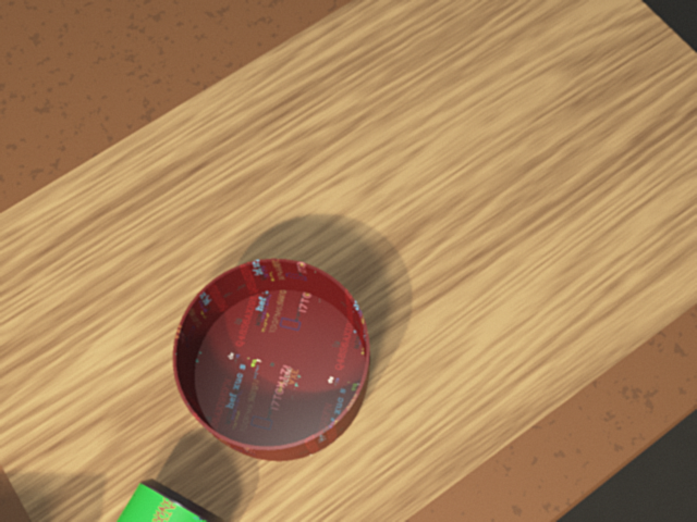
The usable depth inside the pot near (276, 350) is 1.8 inches.
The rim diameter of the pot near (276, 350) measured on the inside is 4.1 inches.
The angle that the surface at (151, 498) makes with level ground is 24 degrees.
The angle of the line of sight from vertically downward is 22 degrees.
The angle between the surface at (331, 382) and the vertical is 90 degrees.
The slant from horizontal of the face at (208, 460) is 0 degrees.
